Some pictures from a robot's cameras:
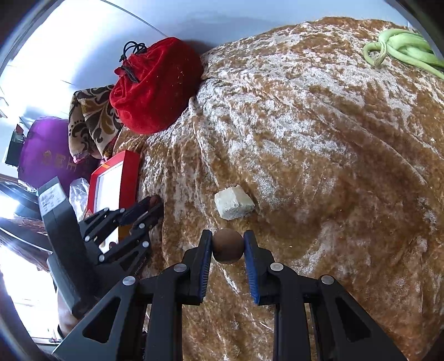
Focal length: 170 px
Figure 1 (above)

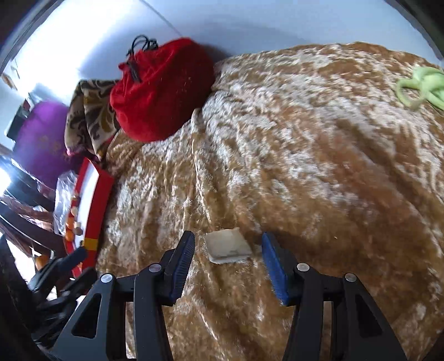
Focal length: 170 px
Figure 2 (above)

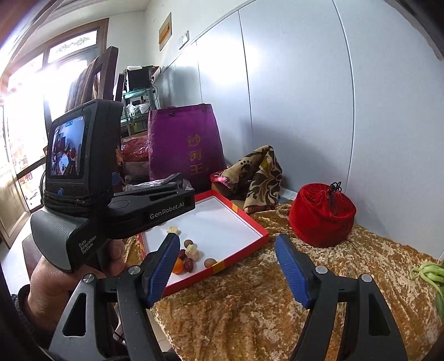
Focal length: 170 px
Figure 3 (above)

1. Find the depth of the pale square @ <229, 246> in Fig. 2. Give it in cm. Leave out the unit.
11.0
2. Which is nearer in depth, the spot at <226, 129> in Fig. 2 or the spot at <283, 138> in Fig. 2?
spot at <283, 138> in Fig. 2
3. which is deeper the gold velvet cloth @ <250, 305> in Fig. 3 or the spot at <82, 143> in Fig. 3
gold velvet cloth @ <250, 305> in Fig. 3
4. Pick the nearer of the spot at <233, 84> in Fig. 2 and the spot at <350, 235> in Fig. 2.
spot at <350, 235> in Fig. 2
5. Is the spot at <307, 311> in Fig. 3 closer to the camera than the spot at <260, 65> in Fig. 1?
no
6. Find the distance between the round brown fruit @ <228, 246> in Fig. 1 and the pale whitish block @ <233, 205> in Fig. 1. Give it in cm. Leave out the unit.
3.6
